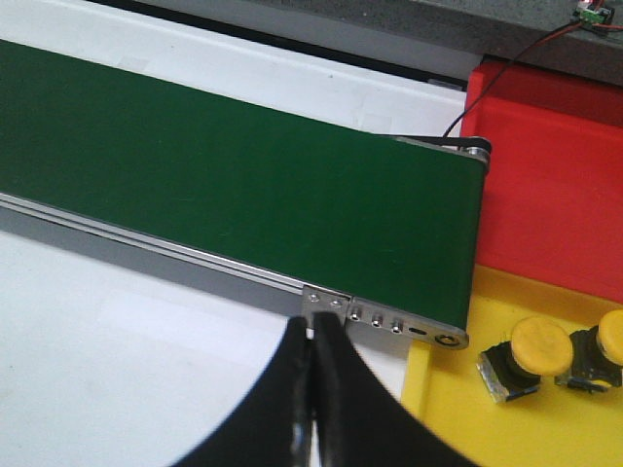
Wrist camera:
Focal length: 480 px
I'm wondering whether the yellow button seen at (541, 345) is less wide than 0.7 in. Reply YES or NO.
NO
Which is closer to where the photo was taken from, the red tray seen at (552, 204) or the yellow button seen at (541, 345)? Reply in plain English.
In the comparison between the red tray seen at (552, 204) and the yellow button seen at (541, 345), the closer to the camera is the yellow button.
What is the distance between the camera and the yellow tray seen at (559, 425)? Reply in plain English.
In this image, the depth of the yellow tray seen at (559, 425) is roughly 13.7 in.
